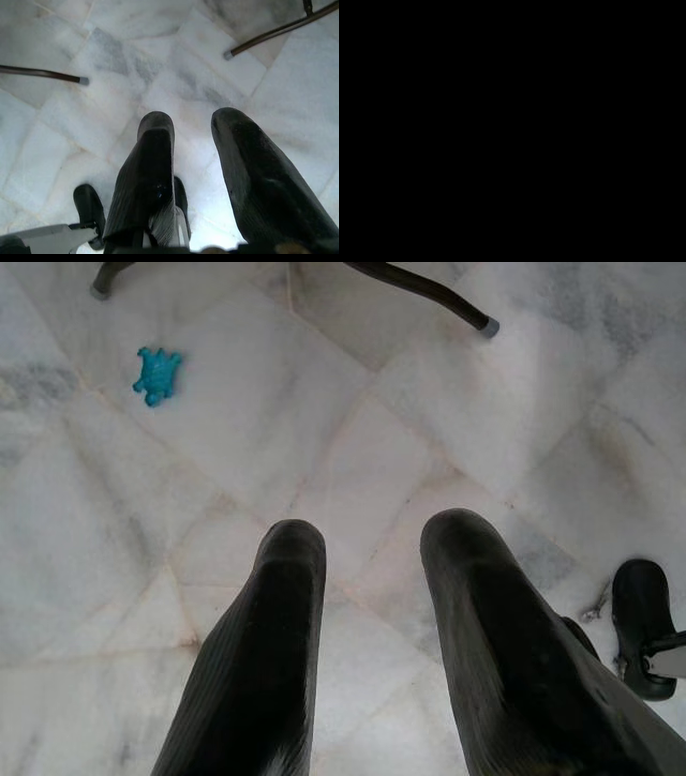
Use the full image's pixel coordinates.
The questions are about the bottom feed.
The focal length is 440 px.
How far are the marble floor at 323,424 and point 655,419 from each other? The distance is about 49.1 cm.
Is the marble floor at 323,424 more distant from the camera than 40 cm? (Y/N) Y
Can you measure the small blue toy at 158,374 to point 113,574? ~33.4 cm
At what distance from the camera does the small blue toy at 158,374 appear? That's 69.1 cm.
How far into the scene is point 484,292, counting from the camera? Roughly 65.9 cm.
Could you work out the distance between point 400,457 and point 377,362? Somewhere around 15.2 cm.
